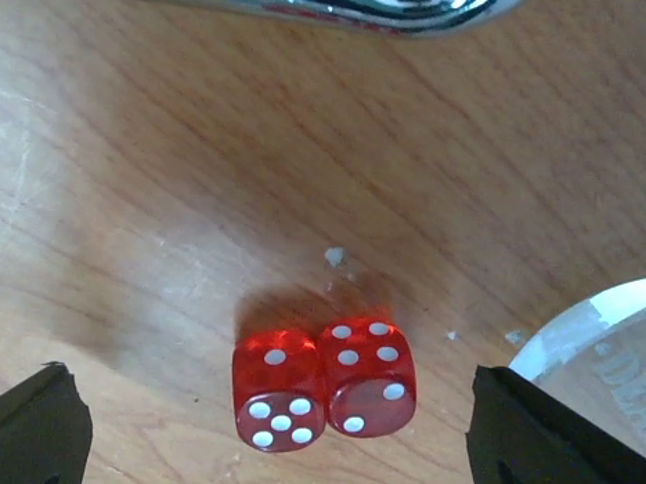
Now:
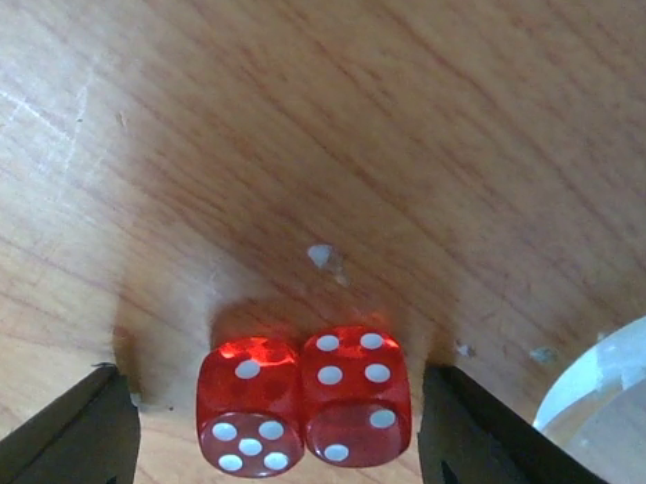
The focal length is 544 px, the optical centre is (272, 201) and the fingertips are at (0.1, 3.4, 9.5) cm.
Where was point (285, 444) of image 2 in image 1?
[311, 419]
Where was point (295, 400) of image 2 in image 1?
[319, 380]
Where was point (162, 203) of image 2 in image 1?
[201, 215]
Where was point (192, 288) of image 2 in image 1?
[223, 289]
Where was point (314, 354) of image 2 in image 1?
[332, 341]
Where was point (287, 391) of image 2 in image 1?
[311, 373]
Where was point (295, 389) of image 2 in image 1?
[318, 371]
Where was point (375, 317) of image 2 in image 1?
[379, 308]
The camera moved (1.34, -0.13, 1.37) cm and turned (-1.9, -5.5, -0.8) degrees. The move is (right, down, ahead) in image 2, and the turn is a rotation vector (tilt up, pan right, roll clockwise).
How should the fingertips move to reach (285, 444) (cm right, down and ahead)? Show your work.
Same point in image 1: (311, 419)
Lens distortion: small
Corrected for the turn = (311, 419) rotated by (1.9, 5.5, 0.8) degrees = (360, 402)
Parallax in x = 360 - 285 = 75 px
Pixels from centre = 360 - 272 = 88 px
Depth = (focal length * move right - pixels from centre * move ahead) / parallax = (544 * 1.34 - 88 * 1.37) / 75 = (728.96 - 120.56) / 75 = 608.4 / 75 = 8.1 cm
Right of the camera = (x - centre x) * depth / focal length = (285 - 272) * 8.1 / 544 = 0.2 cm
Down from the camera = (y - centre y) * depth / focal length = (444 - 201) * 8.1 / 544 = 3.6 cm
From the fingertips = (right, down, depth) - fingertips = (0.2, 3.6, 8.1) - (0.1, 3.4, 9.5) = (0.1, 0.2, -1.4) cm
Between the fingers? yes
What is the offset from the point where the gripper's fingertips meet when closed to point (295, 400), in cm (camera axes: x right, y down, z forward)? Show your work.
Same point in image 1: (319, 380)
Lens distortion: small
Corrected for the turn = (319, 380) rotated by (1.9, 5.5, 0.8) degrees = (369, 363)
Parallax in x = 369 - 295 = 74 px
Pixels from centre = 369 - 272 = 97 px
Depth = (focal length * move right - pixels from centre * move ahead) / parallax = (544 * 1.34 - 97 * 1.37) / 74 = (728.96 - 132.89) / 74 = 596.07 / 74 = 8.1 cm
Right of the camera = (x - centre x) * depth / focal length = (295 - 272) * 8.1 / 544 = 0.3 cm
Down from the camera = (y - centre y) * depth / focal length = (400 - 201) * 8.1 / 544 = 3.0 cm
From the fingertips = (right, down, depth) - fingertips = (0.3, 3.0, 8.1) - (0.1, 3.4, 9.5) = (0.2, -0.4, -1.4) cm
Between the fingers? maybe
